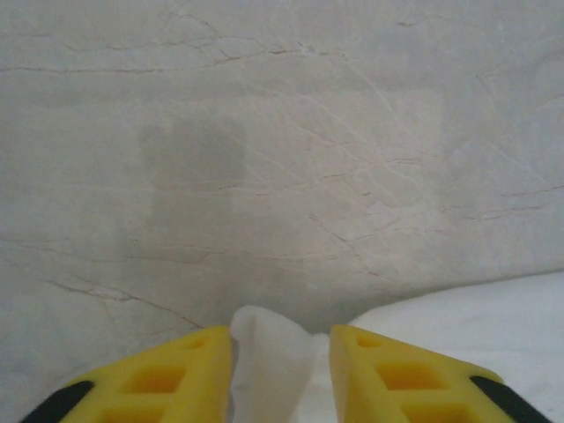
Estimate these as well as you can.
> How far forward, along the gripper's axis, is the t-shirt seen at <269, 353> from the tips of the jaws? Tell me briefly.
The approach-axis offset between the TCP and the t-shirt seen at <269, 353> is 0.5 inches.
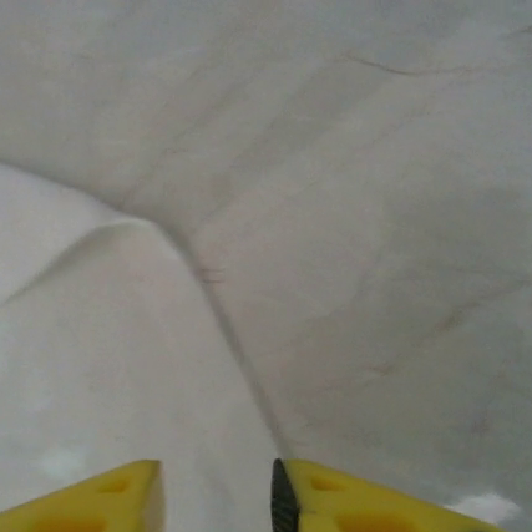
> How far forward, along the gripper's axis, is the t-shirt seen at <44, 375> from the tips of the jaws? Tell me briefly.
The approach-axis offset between the TCP and the t-shirt seen at <44, 375> is 2.8 inches.
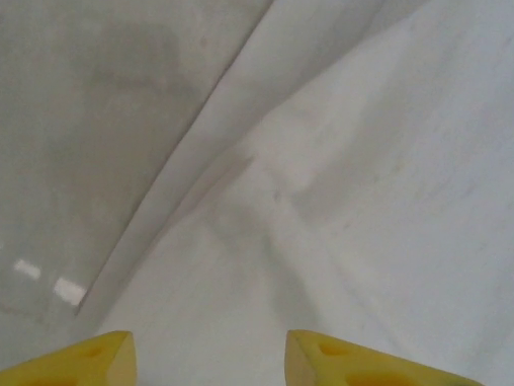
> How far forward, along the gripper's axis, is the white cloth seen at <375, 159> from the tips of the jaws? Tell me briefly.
The approach-axis offset between the TCP and the white cloth seen at <375, 159> is 2.5 inches.
